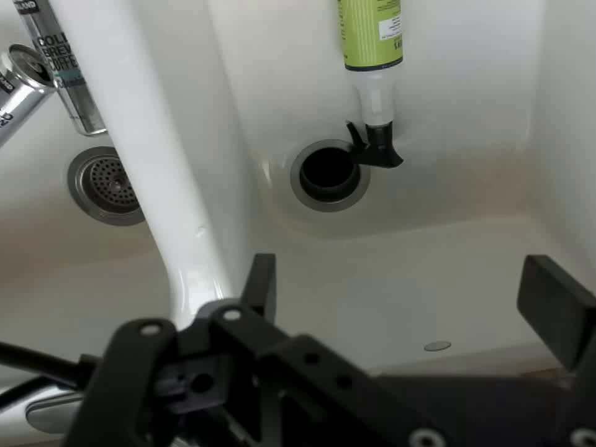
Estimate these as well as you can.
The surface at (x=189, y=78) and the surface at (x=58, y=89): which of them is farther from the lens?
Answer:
surface at (x=58, y=89)
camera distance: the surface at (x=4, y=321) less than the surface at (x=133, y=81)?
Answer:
no
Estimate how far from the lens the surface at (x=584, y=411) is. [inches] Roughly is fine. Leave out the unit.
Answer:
3
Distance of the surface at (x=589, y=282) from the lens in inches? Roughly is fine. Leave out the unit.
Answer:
21
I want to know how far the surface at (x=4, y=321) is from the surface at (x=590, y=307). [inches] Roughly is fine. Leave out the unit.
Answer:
26
